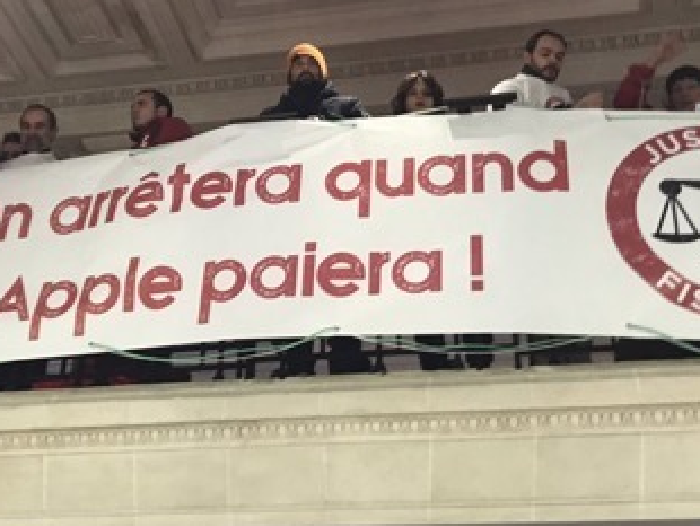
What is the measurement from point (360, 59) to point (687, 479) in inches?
185

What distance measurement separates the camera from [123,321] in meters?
4.81

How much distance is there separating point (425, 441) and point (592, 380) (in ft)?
2.15

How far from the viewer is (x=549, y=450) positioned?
4472mm

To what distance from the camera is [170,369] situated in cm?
552

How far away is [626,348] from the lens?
4.83 m

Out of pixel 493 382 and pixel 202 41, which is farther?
pixel 202 41

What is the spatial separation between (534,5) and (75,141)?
11.2 feet

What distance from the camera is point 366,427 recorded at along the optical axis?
15.2 ft

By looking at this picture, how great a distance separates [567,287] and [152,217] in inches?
68.4

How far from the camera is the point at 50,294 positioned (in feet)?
16.3

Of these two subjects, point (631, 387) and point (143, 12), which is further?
point (143, 12)

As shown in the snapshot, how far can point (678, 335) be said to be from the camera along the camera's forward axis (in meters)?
4.39

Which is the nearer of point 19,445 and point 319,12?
point 19,445

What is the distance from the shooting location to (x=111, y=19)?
8.07 metres

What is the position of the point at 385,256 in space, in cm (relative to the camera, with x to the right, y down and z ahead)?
(13, -3, 467)

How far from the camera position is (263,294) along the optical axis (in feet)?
15.5

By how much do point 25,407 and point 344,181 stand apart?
159 centimetres

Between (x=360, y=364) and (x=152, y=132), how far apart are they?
163 cm

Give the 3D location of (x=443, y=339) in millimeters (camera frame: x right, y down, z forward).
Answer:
(451, 369, 5901)

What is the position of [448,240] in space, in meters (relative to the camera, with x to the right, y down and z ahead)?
(0.37, -0.09, 4.65)
